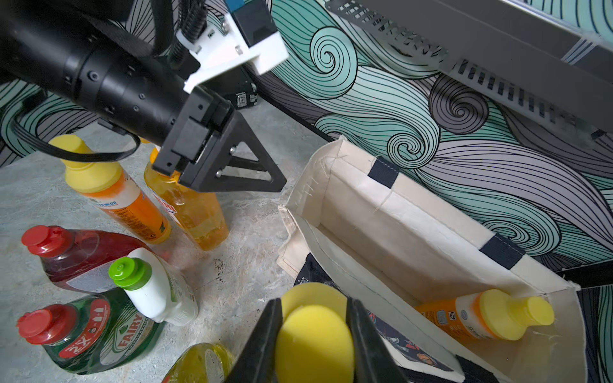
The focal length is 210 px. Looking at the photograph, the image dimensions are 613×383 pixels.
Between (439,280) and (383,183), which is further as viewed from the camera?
(439,280)

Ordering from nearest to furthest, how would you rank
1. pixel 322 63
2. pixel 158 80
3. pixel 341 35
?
pixel 158 80 < pixel 341 35 < pixel 322 63

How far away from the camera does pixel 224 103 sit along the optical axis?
176 mm

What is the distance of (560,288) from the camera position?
0.822ft

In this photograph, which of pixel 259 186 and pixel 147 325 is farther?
pixel 147 325

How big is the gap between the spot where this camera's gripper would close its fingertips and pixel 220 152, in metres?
0.128

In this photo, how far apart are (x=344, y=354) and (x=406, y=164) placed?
1.940 feet

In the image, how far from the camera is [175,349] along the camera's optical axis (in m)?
0.351

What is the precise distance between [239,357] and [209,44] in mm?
188

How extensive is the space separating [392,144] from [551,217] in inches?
14.54

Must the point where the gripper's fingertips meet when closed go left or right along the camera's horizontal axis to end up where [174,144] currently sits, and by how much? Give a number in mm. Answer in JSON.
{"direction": "left", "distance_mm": 99}

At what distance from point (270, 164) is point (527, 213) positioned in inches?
24.18

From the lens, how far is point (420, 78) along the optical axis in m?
0.459

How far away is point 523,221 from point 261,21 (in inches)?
26.38

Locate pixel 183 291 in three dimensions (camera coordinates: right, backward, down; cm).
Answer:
(-19.3, -32.1, 14.3)

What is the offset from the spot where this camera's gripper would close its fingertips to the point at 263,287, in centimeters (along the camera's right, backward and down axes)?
(-9.6, -32.4, 12.8)

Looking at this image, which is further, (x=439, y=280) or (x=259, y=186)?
(x=439, y=280)

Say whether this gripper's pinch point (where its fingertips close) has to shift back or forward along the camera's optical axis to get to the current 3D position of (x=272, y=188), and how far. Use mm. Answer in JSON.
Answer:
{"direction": "forward", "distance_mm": 118}

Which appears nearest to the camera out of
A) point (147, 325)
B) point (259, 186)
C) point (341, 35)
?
point (259, 186)

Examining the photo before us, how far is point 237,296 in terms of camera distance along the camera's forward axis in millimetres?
404

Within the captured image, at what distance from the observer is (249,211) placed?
494 millimetres

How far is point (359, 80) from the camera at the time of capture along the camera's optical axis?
535mm

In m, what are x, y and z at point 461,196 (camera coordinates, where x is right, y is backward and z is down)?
(0.390, -0.563, 0.017)

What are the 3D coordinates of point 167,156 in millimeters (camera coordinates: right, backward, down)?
(-104, -155, -22)

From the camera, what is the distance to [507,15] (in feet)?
1.027

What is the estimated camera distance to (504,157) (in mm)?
456

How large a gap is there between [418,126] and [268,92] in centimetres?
47.9
